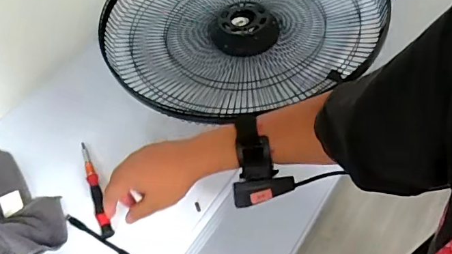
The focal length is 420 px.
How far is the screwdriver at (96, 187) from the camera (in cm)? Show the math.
Edges: (82, 143), (108, 238)
True size across the view ~ 14.2 cm
Size in the image = sqrt((108 - 82)**2 + (238 - 143)**2) = 98 px
Distance from the camera = focal length * true size / size in the image = 420 * 14.2 / 98 = 60.9 cm
